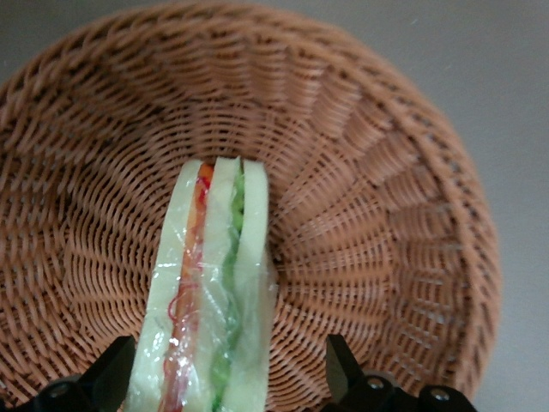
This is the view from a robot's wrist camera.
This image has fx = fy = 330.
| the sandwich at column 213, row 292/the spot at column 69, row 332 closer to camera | The sandwich at column 213, row 292. |
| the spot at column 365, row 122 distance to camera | 168 mm. |
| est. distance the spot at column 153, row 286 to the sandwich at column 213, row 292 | 30 mm. |
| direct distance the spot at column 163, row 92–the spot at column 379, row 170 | 125 mm. |
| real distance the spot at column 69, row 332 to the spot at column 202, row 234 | 127 mm. |
